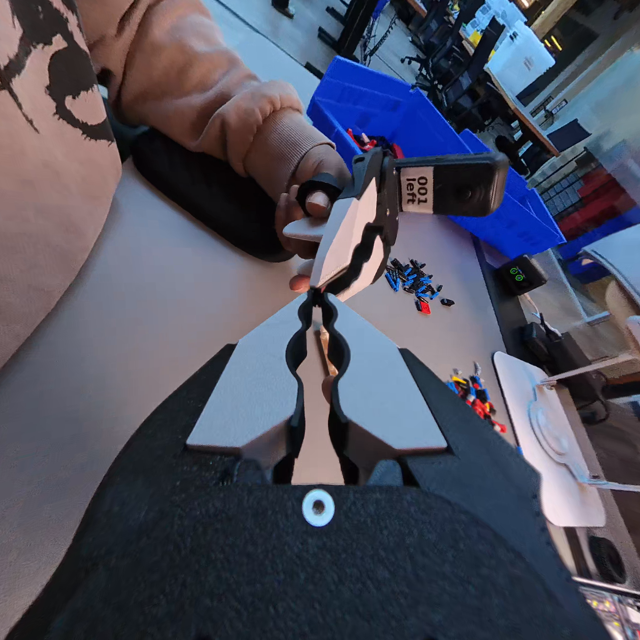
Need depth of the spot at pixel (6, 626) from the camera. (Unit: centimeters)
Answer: 12 cm
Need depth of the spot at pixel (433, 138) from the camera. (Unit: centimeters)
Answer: 56 cm
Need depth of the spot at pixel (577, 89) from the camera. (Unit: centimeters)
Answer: 432 cm
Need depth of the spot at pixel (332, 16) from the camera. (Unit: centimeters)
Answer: 357 cm
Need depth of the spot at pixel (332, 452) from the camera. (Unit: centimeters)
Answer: 23 cm
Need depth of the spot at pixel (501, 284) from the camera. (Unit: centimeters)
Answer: 58 cm
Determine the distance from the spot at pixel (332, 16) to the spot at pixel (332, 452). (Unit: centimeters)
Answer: 533 cm
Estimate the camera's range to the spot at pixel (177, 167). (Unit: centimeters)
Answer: 25 cm
